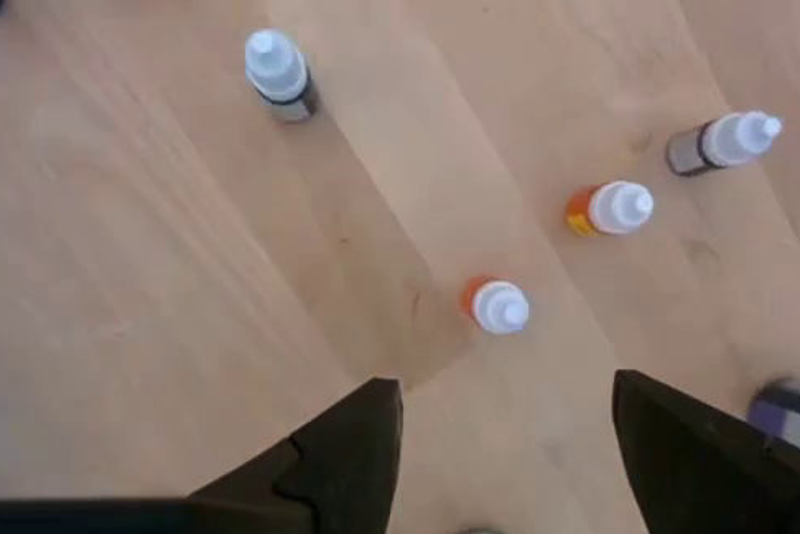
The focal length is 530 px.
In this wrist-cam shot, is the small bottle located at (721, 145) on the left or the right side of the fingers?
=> right
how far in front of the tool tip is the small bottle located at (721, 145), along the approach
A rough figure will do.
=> 10 cm
